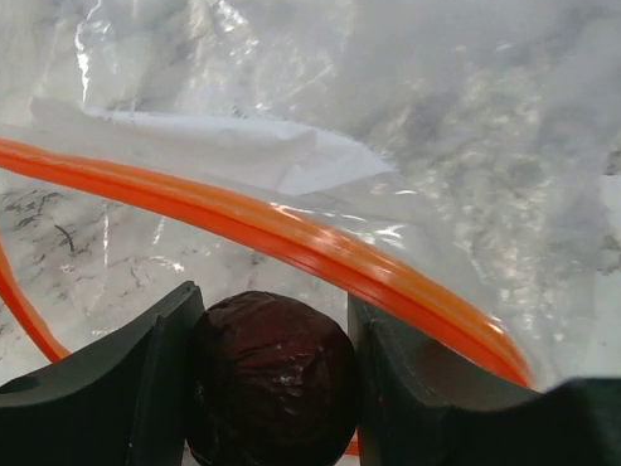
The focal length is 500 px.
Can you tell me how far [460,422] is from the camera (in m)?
0.05

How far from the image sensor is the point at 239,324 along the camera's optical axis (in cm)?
11.7

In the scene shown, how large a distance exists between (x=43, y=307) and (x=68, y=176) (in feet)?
0.15

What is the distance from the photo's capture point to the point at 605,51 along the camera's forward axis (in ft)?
0.96

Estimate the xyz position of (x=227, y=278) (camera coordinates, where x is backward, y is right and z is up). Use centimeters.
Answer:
(-18.1, -3.1, -1.7)

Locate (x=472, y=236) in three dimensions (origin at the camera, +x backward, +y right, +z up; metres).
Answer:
(-0.221, 0.072, -0.001)

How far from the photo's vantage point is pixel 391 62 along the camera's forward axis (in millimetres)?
239

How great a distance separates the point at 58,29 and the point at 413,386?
0.20 metres

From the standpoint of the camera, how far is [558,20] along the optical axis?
0.950ft

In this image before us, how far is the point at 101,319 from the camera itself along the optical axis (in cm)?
16.3

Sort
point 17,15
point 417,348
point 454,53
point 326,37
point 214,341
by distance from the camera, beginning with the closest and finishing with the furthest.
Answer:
point 417,348 → point 214,341 → point 17,15 → point 326,37 → point 454,53

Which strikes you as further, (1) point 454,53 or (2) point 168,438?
(1) point 454,53

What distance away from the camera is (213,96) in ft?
0.67

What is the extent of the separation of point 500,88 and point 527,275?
9.9cm

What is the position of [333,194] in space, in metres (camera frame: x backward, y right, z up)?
(-0.205, 0.009, 0.016)

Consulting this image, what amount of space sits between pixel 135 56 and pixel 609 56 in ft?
0.88

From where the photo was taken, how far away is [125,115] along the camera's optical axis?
7.43 inches

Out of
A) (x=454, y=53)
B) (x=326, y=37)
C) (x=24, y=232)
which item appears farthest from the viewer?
(x=454, y=53)

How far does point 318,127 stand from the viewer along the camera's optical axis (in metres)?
0.21

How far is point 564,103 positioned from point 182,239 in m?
0.22

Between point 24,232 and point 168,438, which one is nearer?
point 168,438

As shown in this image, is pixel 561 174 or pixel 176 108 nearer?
pixel 176 108

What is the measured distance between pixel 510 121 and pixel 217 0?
15.4 cm
